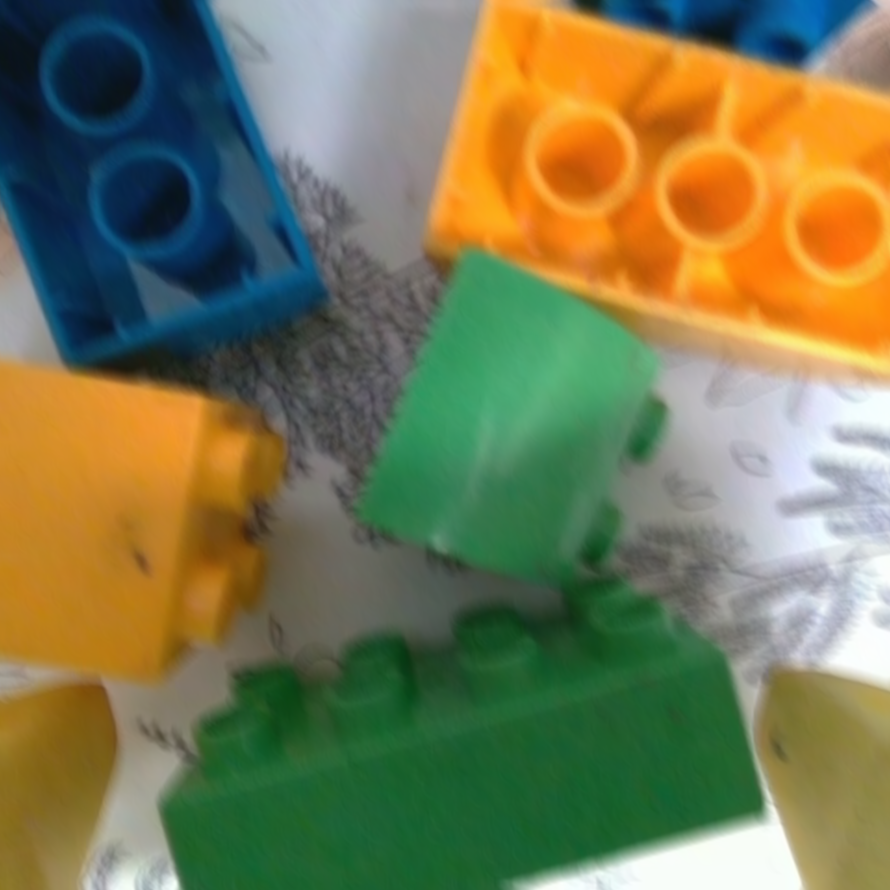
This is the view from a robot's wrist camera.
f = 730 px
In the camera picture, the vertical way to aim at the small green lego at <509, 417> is up.
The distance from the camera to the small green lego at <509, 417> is 3 in.
